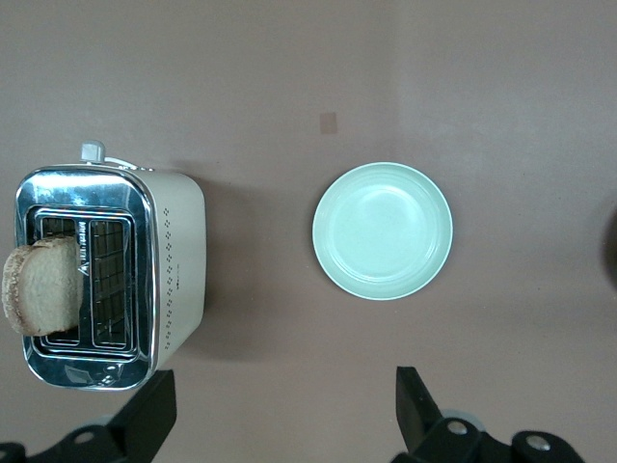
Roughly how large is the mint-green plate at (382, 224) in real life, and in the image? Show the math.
True size ≈ 20.0 cm
Edges: (312, 231), (452, 231)
Size in pixels = 452 - 312 = 140 px
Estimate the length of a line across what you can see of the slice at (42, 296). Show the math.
True size ≈ 9.8 cm
Edges: (42, 239), (42, 335)
Size in pixels = 335 - 239 = 96 px
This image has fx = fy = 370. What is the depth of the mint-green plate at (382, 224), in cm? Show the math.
Distance from the camera = focal length × true size / size in pixels = 370 × 20.0 / 140 = 52.9 cm
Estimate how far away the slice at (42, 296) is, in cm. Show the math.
Distance from the camera = focal length × true size / size in pixels = 370 × 9.8 / 96 = 37.8 cm
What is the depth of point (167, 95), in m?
0.54
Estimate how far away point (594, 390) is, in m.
0.58
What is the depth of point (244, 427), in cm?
60.9
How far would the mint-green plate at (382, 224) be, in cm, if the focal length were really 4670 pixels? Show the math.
Distance from the camera = focal length × true size / size in pixels = 4670 × 20.0 / 140 = 667.1 cm
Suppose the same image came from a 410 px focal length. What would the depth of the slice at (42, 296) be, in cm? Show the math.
Distance from the camera = focal length × true size / size in pixels = 410 × 9.8 / 96 = 41.9 cm
